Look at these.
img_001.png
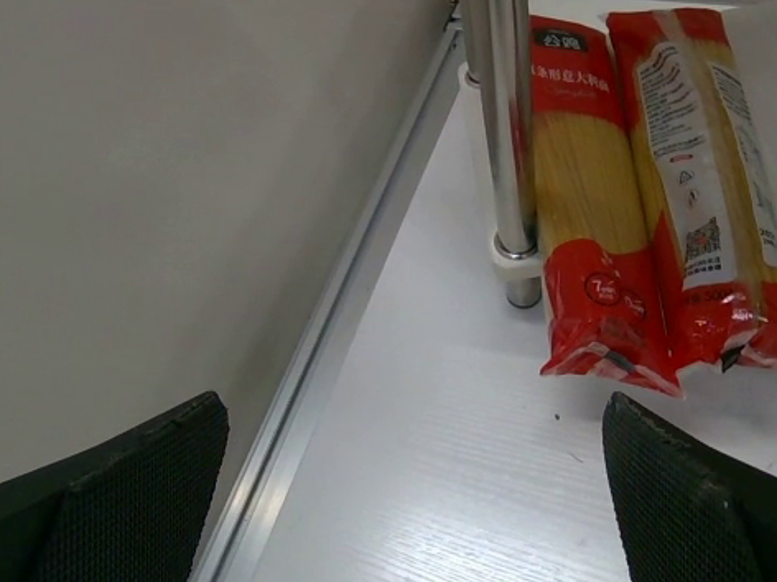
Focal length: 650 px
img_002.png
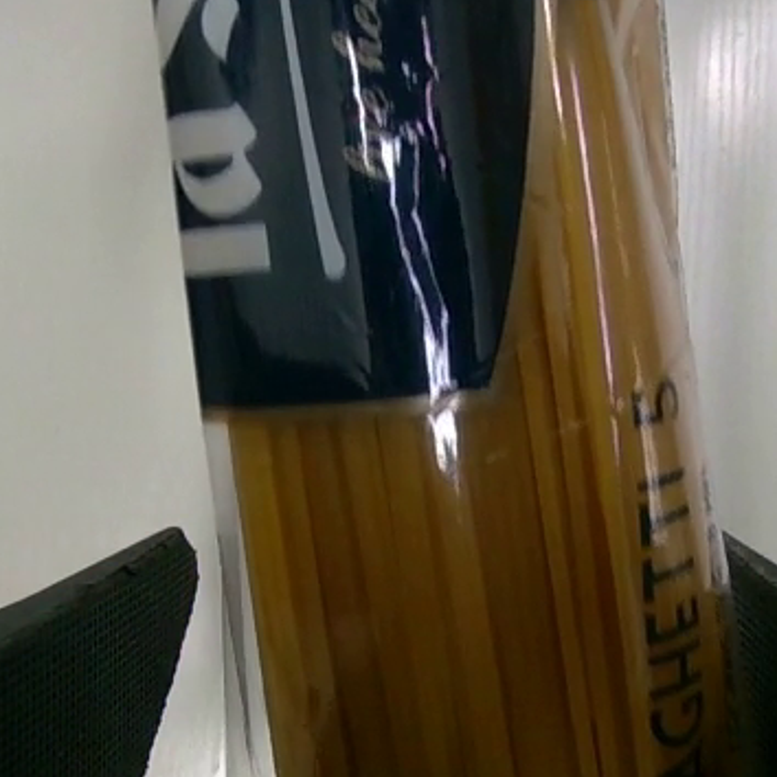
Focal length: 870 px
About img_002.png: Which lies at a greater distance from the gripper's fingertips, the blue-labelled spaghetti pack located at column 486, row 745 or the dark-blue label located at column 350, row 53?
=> dark-blue label
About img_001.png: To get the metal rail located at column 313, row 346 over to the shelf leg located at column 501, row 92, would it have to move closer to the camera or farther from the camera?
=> closer
